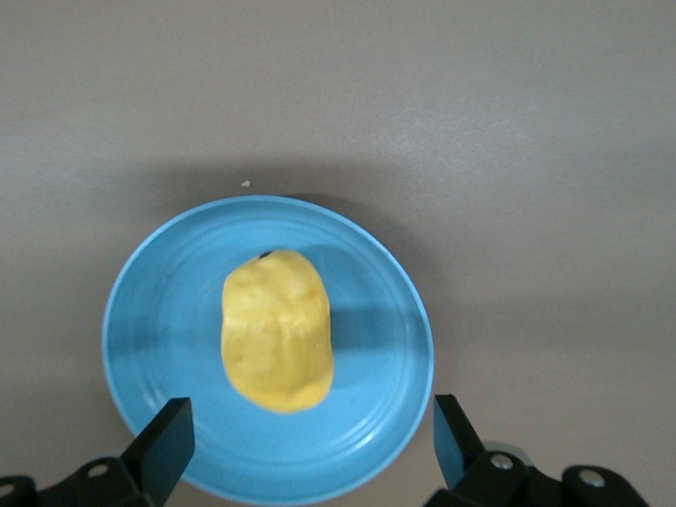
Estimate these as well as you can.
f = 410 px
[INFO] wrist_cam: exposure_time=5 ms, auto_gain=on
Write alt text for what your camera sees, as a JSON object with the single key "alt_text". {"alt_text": "A smooth, yellow, lumpy object rests on a round blue plate on a plain grey surface, with two gripper fingers at the bottom edge."}
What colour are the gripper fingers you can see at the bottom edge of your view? The gripper fingers are black.
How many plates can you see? Just one plate.
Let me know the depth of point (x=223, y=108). 23.6 cm
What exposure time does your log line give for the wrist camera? The log line gives an exposure time of 5 ms.
